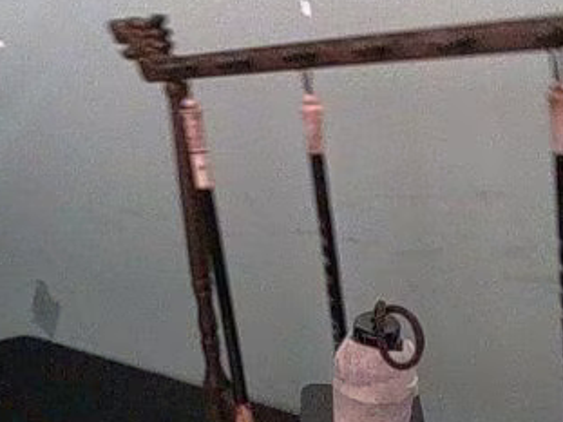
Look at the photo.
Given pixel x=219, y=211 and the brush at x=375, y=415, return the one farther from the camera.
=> pixel x=219, y=211
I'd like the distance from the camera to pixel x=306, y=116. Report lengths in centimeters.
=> roughly 34.3 centimeters
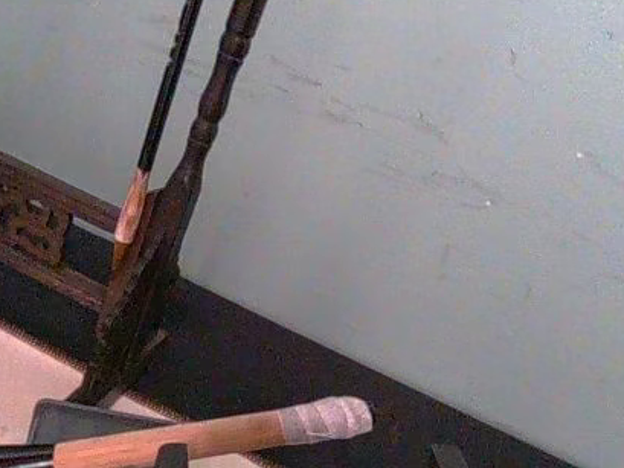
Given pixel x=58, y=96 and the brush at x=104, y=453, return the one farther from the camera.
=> pixel x=58, y=96
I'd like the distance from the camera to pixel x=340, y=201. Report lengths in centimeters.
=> roughly 44.7 centimeters
